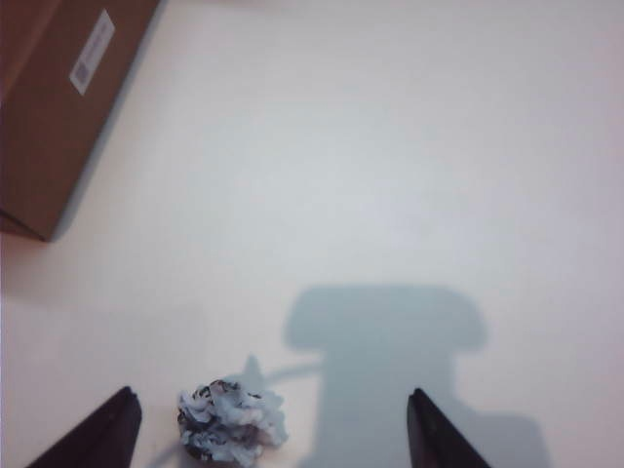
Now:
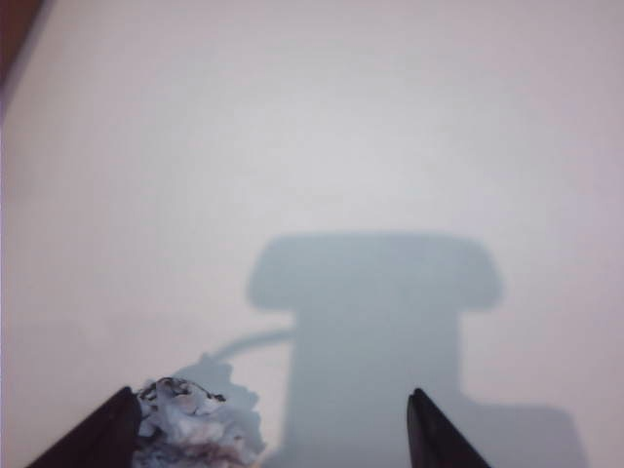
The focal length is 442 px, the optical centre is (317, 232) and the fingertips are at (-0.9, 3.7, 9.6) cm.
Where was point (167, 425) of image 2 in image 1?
[222, 412]
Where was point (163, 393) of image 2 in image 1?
[215, 391]
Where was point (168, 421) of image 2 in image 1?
[222, 409]
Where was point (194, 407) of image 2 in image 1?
[240, 400]
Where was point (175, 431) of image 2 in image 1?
[227, 416]
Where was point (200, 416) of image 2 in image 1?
[244, 408]
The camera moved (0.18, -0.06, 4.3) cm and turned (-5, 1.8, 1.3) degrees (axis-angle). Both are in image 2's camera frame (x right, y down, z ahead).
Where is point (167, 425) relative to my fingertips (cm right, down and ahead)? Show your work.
Match in image 1: (222, 412)
Lens distortion: small
Corrected for the turn = (222, 412) rotated by (5, -1.8, -1.3) degrees = (214, 372)
Disparity in y = 372 − 425 = -53 px
Pixels from centre = 372 − 232 = 140 px
Depth = (focal length × move down − pixels from centre × move ahead) ÷ disparity = (442 × (-0.06) − 140 × 4.3) ÷ (-53) = (-26.52 − 602) ÷ (-53) = -628.52 ÷ (-53) = 11.9 cm
Right of the camera = (x − centre x) × depth ÷ focal length = (167 − 317) × 11.9 ÷ 442 = -4.0 cm
Down from the camera = (y − centre y) × depth ÷ focal length = (425 − 232) × 11.9 ÷ 442 = 5.2 cm
From the fingertips = (right, down, depth) − fingertips = (-4.0, 5.2, 11.9) − (-0.9, 3.7, 9.6) = (-3.1, 1.5, 2.3) cm
Would closing now pinch that exact spot? no
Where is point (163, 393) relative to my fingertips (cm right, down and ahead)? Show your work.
Match in image 1: (215, 391)
Lens distortion: small
Corrected for the turn = (215, 391) rotated by (5, -1.8, -1.3) degrees = (206, 352)
Disparity in x = 206 − 163 = 43 px
Pixels from centre = 206 − 317 = -111 px
Depth = (focal length × move right − pixels from centre × move ahead) ÷ disparity = (442 × 0.18 − (-111) × 4.3) ÷ 43 = (79.56 − (-477.3)) ÷ 43 = 556.86 ÷ 43 = 13.0 cm
Right of the camera = (x − centre x) × depth ÷ focal length = (163 − 317) × 13.0 ÷ 442 = -4.5 cm
Down from the camera = (y − centre y) × depth ÷ focal length = (393 − 232) × 13.0 ÷ 442 = 4.7 cm
From the fingertips = (right, down, depth) − fingertips = (-4.5, 4.7, 13.0) − (-0.9, 3.7, 9.6) = (-3.6, 1.0, 3.4) cm
Would closing now pinch that exact spot? no
